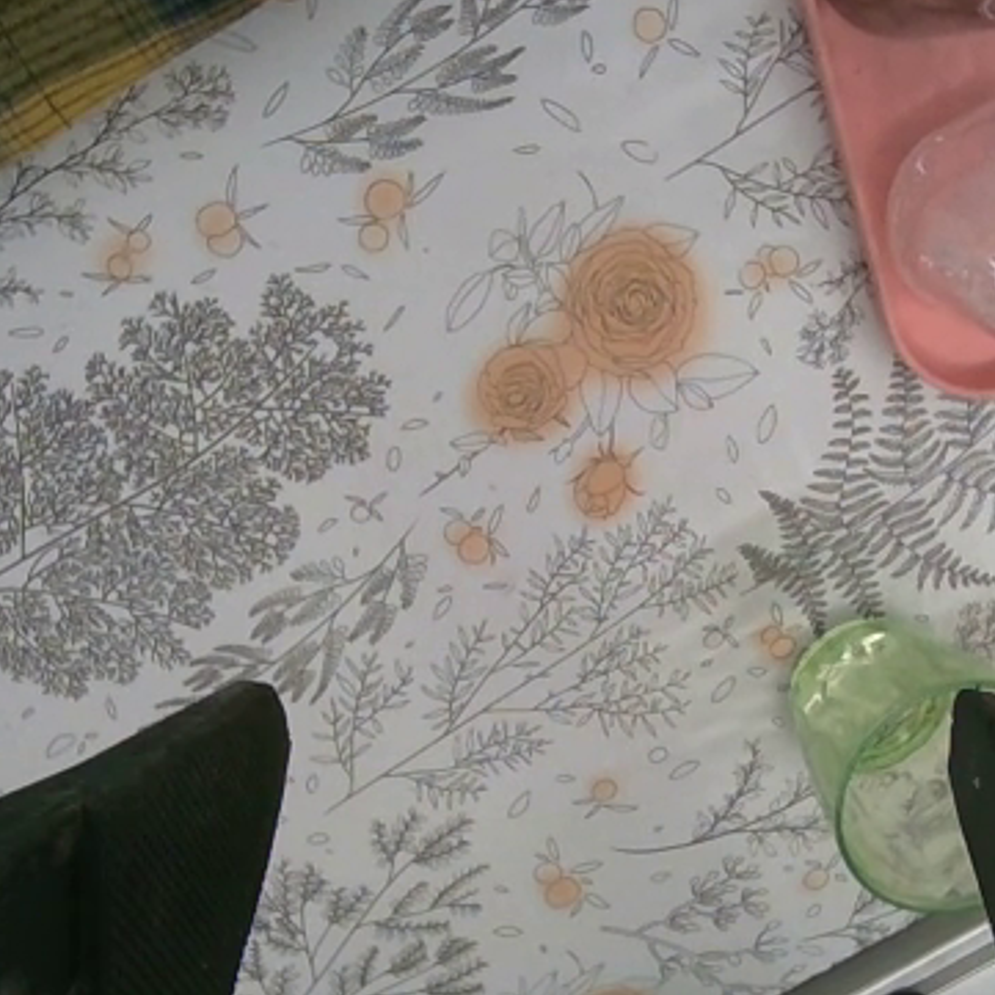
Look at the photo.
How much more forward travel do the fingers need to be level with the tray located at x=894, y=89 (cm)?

23.0 cm

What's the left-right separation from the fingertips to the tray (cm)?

right: 8.1 cm

